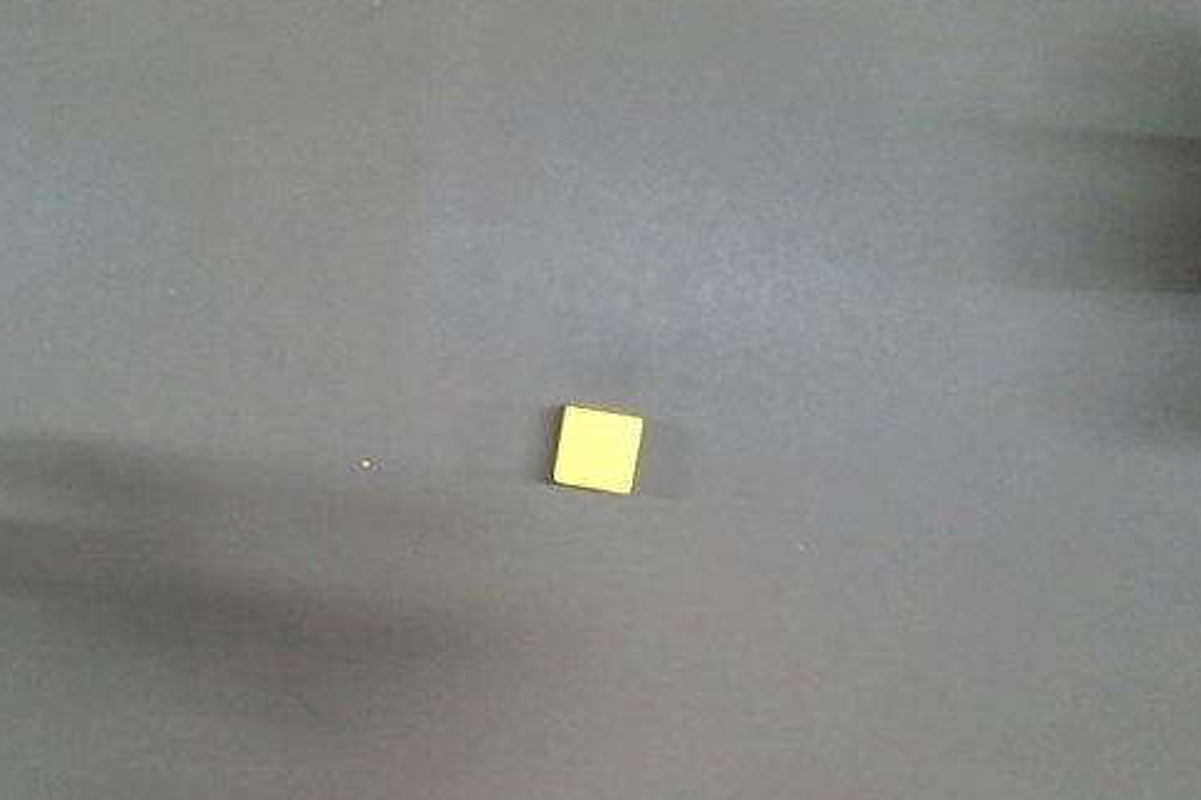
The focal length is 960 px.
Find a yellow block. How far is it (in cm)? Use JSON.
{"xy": [599, 449], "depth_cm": 60.3}
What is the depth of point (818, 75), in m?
0.613
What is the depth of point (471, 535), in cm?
66.0
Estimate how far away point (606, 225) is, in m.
0.629
